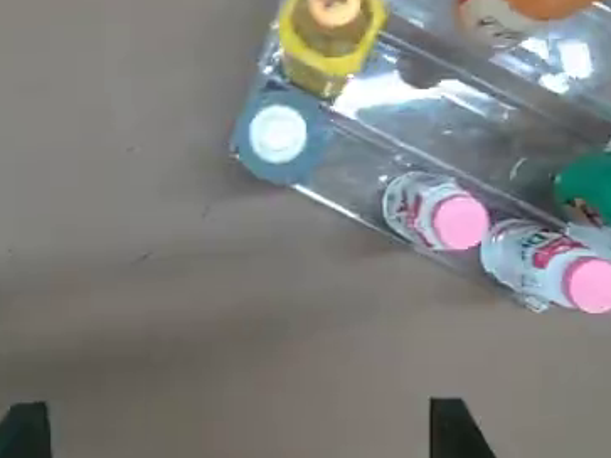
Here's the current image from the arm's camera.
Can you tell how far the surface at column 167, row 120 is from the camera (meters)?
0.66
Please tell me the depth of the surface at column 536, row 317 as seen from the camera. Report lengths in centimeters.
68
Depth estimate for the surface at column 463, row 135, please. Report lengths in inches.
25
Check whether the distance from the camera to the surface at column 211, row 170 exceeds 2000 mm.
No.
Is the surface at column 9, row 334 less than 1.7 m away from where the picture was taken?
Yes.
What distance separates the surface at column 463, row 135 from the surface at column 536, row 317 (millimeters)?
204
